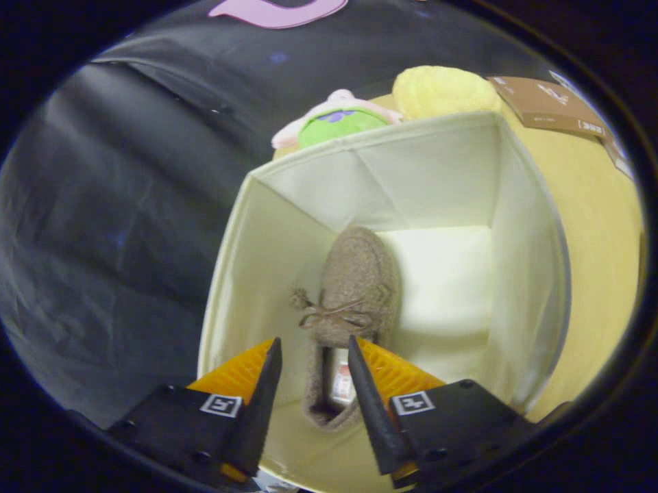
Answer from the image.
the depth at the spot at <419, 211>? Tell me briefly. The depth of the spot at <419, 211> is 8.0in.
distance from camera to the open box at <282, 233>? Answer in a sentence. In this image, the depth of the open box at <282, 233> is roughly 7.9in.
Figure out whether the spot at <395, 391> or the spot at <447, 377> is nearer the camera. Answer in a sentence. The nearer to the camera, of the spot at <447, 377> and the spot at <395, 391>, is the spot at <395, 391>.
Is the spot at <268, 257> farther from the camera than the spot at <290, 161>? yes
